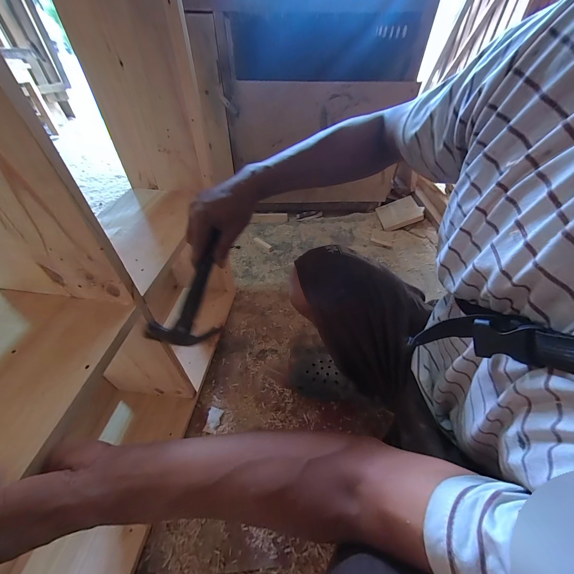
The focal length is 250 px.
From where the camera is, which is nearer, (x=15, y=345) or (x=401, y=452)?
(x=401, y=452)

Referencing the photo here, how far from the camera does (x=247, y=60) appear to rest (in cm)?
96.0

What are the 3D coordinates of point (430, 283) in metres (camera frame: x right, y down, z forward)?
(0.530, -0.013, 0.935)

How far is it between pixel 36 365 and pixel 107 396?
36.6cm

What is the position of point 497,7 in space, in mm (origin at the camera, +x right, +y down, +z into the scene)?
(1306, -1731, 1568)

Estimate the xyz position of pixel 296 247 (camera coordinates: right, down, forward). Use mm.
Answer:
(40, -169, 1078)

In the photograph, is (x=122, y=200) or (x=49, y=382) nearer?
(x=49, y=382)

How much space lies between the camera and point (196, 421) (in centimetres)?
62.0

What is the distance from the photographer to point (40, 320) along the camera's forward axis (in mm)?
349

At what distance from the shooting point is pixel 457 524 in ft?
0.561

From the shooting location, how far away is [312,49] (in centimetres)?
101.1

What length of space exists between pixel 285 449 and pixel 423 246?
3.498 feet

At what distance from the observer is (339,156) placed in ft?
1.282

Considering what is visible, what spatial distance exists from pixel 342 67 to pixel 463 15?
1.553m

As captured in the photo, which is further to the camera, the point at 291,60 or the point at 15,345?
the point at 291,60

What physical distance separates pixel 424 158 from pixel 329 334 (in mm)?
272

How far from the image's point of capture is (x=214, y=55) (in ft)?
2.729

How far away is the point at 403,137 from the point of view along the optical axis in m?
0.325

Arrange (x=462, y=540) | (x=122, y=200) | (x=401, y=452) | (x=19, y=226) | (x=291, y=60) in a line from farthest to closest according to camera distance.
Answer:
(x=291, y=60), (x=122, y=200), (x=19, y=226), (x=401, y=452), (x=462, y=540)

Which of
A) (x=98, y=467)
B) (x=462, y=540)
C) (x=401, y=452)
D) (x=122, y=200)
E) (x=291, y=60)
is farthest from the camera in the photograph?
(x=291, y=60)

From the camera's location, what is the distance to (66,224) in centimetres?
28.3

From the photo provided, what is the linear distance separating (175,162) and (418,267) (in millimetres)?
908

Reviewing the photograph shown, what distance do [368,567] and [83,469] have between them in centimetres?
25.8
